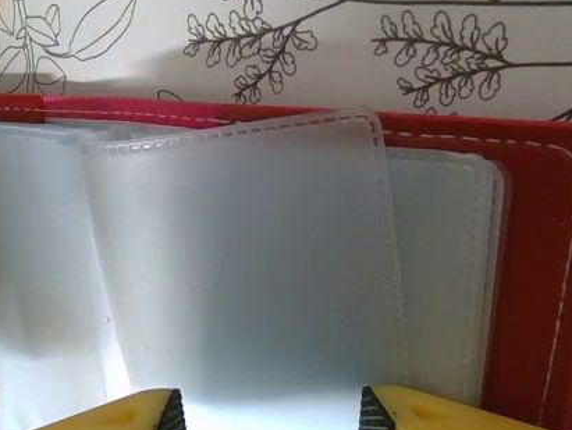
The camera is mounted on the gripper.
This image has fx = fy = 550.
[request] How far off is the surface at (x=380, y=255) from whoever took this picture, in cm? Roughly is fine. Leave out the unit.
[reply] 8
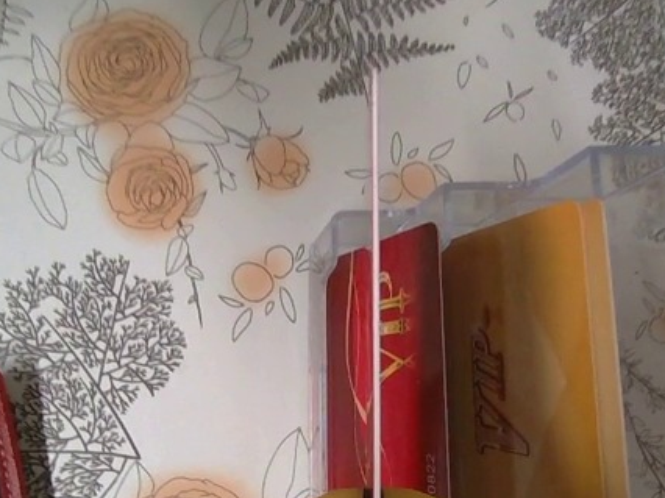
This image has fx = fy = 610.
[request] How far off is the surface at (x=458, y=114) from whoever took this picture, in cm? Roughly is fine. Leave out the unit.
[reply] 20
